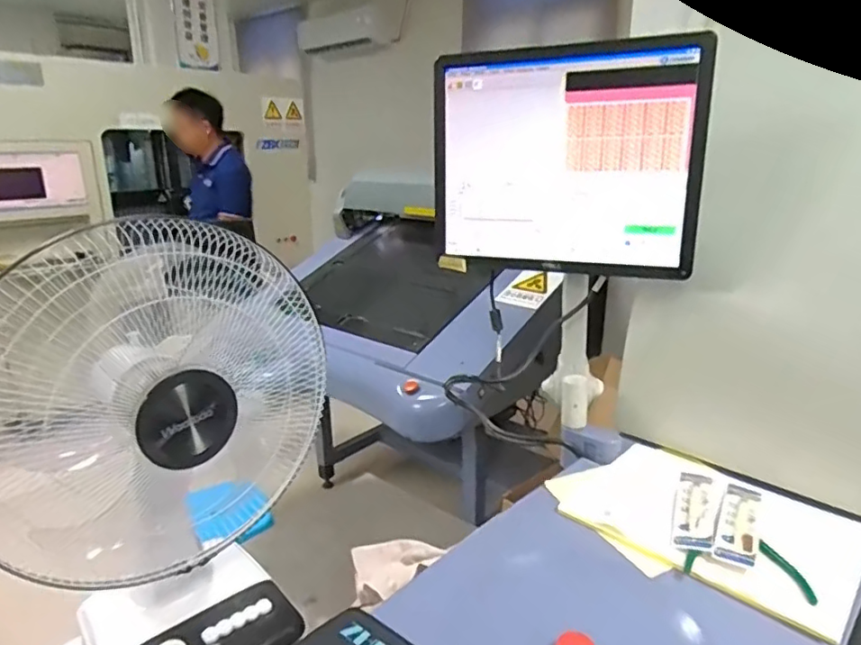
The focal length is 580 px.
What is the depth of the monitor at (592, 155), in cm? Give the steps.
Endpoints: (434, 155), (705, 155)
Actual span: about 38.2 cm
Apparent span = 705 - 434 = 271 px
Depth = focal length * actual span / apparent span = 580 * 38.2 / 271 = 81.8 cm
